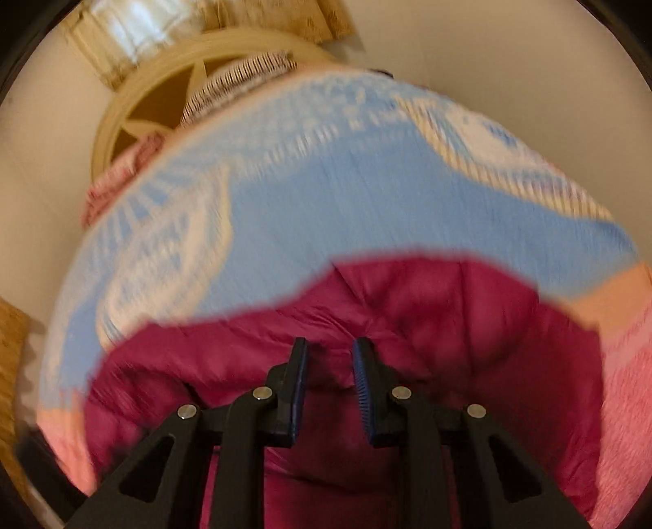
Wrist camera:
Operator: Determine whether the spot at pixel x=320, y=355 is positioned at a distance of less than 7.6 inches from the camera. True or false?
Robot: True.
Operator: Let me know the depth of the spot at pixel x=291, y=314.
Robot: 13.4 centimeters.
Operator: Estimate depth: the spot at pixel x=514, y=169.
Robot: 18.4 centimeters.
